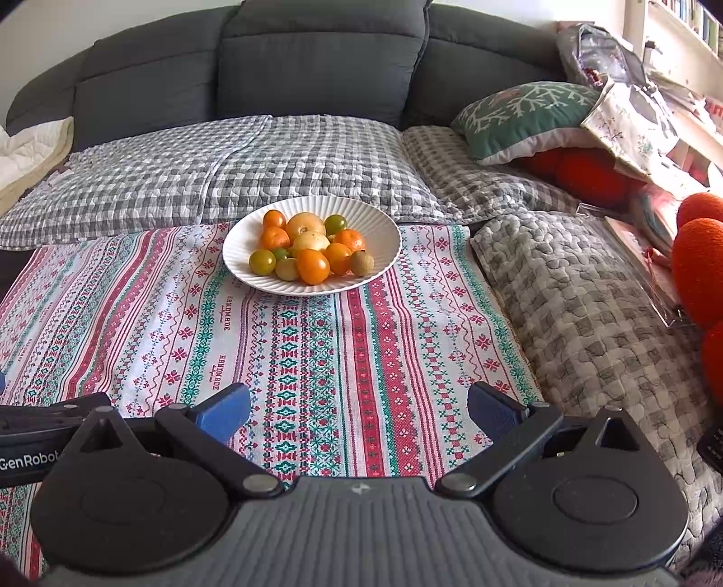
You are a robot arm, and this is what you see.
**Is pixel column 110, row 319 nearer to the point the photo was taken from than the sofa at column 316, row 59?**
yep

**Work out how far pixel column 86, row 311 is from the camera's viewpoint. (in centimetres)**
approx. 33.0 cm

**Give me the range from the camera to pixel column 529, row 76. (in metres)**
approx. 0.714 m

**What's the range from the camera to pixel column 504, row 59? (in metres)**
approx. 0.705 m

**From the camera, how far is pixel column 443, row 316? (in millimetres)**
approx. 337 mm

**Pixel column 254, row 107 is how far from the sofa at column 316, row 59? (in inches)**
approx. 8.6 in

